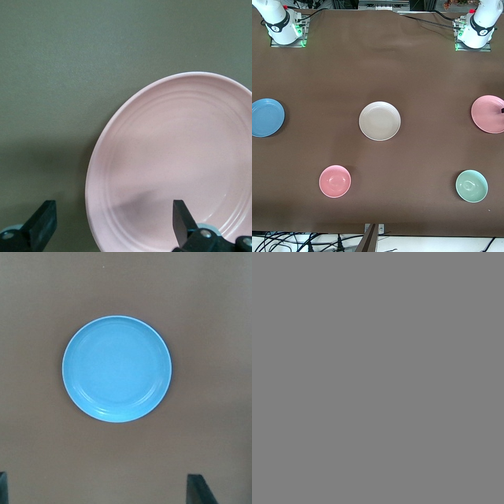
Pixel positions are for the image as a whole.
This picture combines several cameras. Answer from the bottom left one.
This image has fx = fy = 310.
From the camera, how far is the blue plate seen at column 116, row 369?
Its depth is about 57.8 cm.

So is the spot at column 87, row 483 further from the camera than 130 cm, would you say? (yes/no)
no

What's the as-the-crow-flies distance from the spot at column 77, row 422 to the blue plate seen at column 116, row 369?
approx 13.4 cm

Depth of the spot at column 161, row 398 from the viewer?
58.0 cm.

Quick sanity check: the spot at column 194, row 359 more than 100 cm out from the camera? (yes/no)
no

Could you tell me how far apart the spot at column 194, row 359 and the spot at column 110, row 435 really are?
About 22.4 cm, straight-line.

